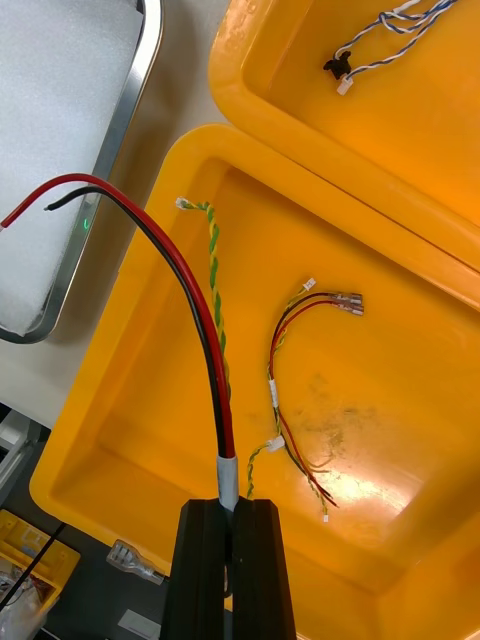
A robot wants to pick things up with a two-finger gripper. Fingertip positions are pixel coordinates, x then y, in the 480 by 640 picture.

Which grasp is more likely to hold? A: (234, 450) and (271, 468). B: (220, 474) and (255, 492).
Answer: A

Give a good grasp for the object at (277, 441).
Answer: [[239, 445], [270, 460]]

